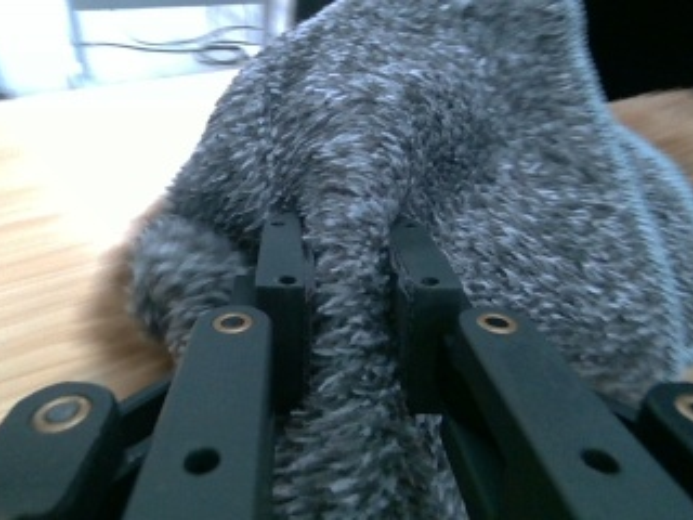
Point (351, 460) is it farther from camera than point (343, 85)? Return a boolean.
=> False
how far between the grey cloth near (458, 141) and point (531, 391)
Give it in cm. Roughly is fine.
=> About 8cm.
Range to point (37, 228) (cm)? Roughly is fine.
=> About 27cm.
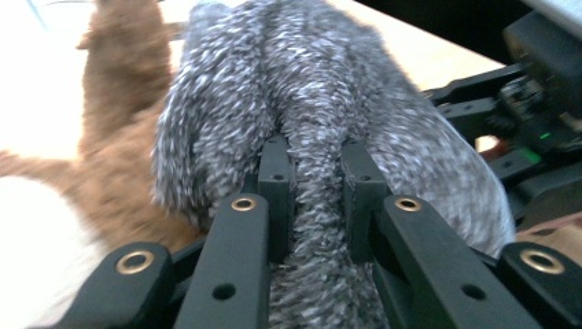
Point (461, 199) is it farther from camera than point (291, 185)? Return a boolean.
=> True
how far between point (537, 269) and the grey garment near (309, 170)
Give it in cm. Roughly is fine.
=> About 6cm.
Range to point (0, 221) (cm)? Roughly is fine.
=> About 19cm.
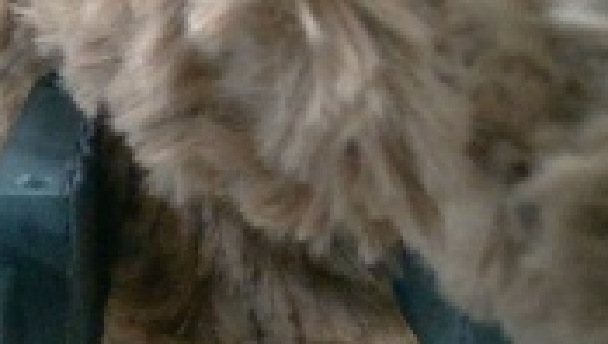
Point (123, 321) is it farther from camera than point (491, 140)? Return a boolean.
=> True
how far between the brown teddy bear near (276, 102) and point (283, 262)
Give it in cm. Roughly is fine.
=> About 2cm.
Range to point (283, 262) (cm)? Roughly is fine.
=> About 9cm.
